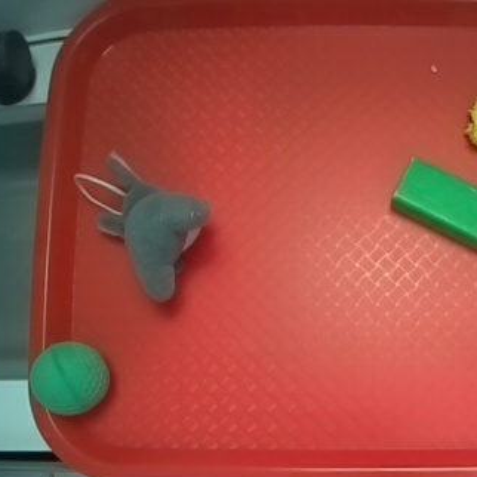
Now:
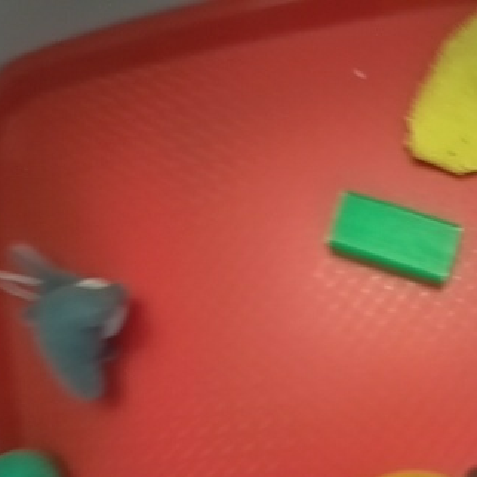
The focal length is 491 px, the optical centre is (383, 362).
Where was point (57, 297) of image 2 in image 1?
[156, 198]
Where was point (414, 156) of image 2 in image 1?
[471, 141]
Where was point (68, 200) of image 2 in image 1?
[157, 127]
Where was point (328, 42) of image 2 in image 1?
[409, 37]
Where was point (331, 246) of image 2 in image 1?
[395, 202]
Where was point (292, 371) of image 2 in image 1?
[343, 305]
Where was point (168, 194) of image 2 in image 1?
[252, 137]
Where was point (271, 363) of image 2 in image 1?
[325, 296]
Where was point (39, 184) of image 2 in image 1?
[130, 108]
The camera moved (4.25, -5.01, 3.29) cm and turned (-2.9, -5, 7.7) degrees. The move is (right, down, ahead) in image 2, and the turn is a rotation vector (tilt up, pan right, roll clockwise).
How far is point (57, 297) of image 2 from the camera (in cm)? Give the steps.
In image 1: (156, 198)
Lens distortion: too large to triangulate
Depth ≈ 21.0 cm
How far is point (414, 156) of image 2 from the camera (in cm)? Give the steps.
In image 1: (471, 141)
Lens distortion: small
Corrected for the turn = (471, 141) rotated by (2.9, 5, -7.7) degrees = (485, 93)
Shift in x = 485 − 414 = 71 px
Pixels from centre = 485 − 383 = 102 px
Depth = (focal length × move right − pixels from centre × move ahead) / shift = (491 × 4.25 − 102 × 3.29) / 71 = (2086.75 − 335.58) / 71 = 1751.17 / 71 = 24.7 cm
